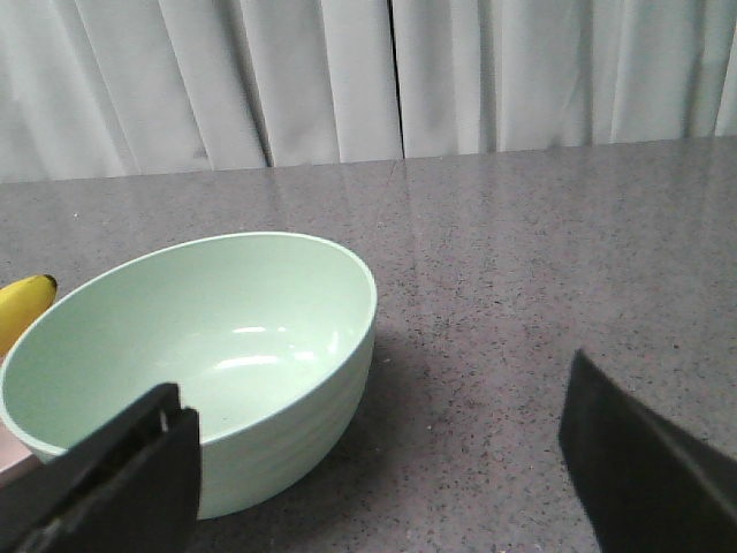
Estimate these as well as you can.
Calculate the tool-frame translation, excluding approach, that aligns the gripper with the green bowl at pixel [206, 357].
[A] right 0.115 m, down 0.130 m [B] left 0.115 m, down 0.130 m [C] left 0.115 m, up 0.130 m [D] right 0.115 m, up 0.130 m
B
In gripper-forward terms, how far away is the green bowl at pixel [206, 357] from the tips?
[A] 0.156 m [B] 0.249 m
B
